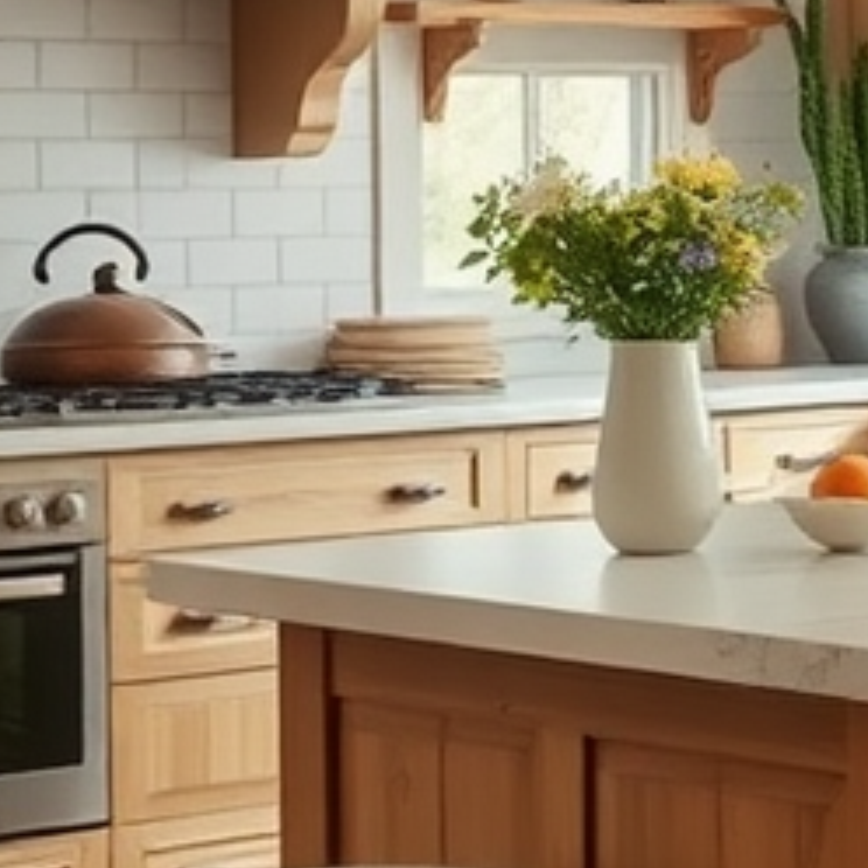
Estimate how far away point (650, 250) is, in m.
4.137
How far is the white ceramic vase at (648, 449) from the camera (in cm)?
423.8
